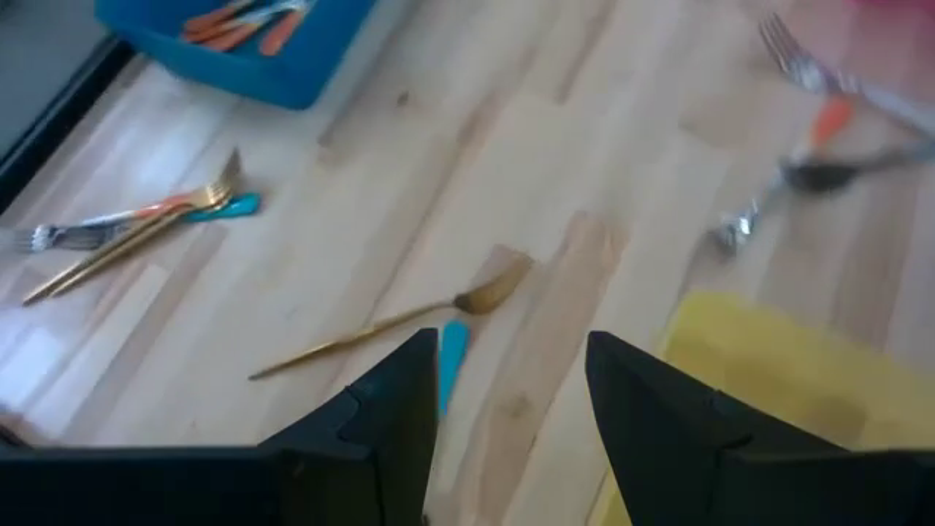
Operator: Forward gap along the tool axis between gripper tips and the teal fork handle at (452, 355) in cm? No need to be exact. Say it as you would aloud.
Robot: nineteen centimetres
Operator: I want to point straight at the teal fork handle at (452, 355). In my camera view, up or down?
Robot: down
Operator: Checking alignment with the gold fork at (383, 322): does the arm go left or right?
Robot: left
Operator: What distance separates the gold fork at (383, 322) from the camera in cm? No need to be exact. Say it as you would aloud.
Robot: thirty-four centimetres
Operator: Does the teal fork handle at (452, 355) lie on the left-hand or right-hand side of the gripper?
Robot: left
